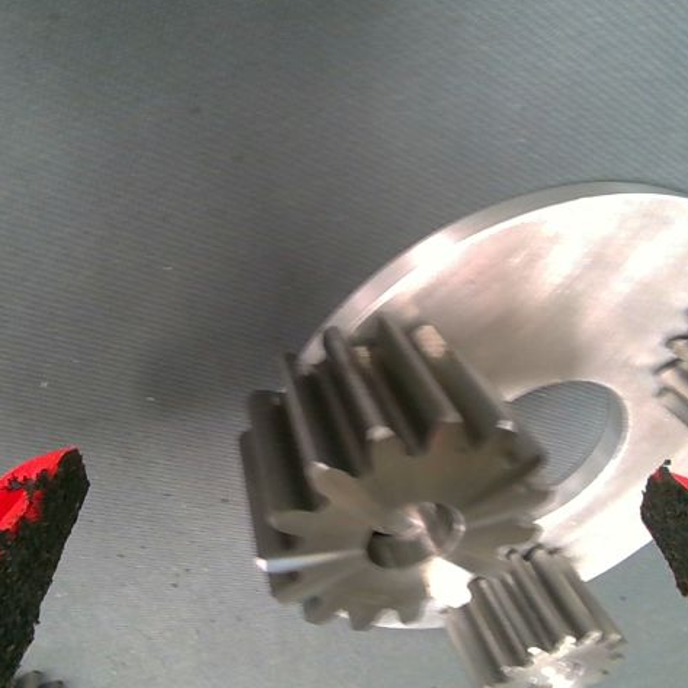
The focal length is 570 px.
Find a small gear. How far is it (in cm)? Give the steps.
Location: (394, 483)
Edge pixels: (267, 572), (486, 385)
Span in pixels = √((486 - 267)² + (572 - 385)²) = 288 px
Physical span ≈ 4.5 cm
Depth = focal length · physical span / span in pixels = 570 · 4.5 / 288 = 8.9 cm
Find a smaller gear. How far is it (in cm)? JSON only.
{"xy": [530, 630], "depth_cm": 14.2}
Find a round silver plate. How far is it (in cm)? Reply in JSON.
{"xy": [566, 284], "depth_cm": 10.9}
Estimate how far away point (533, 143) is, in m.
0.100
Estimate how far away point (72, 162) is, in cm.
8.4
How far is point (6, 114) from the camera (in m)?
0.079
